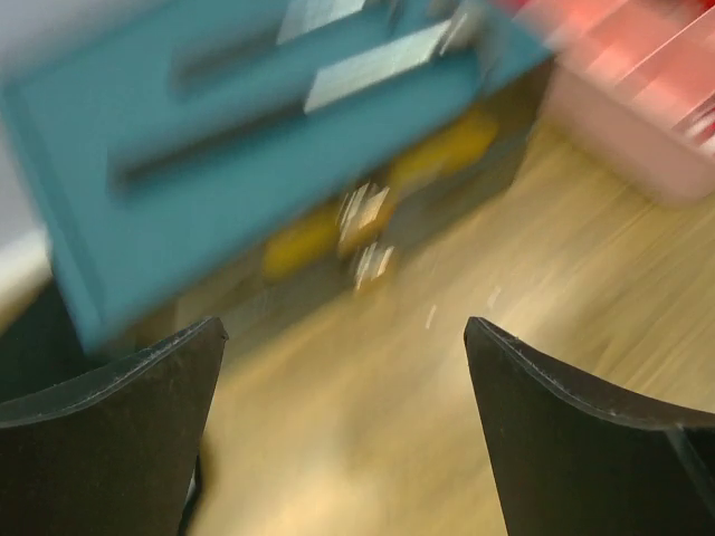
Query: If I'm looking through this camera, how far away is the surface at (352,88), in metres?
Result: 0.277 m
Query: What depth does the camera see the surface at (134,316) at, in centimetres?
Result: 23.6 cm
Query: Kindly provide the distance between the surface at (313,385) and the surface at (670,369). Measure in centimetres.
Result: 28.9 cm
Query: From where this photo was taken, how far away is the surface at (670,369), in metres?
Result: 0.344 m
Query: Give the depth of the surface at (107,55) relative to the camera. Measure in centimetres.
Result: 31.7 cm
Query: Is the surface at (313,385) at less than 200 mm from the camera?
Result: no
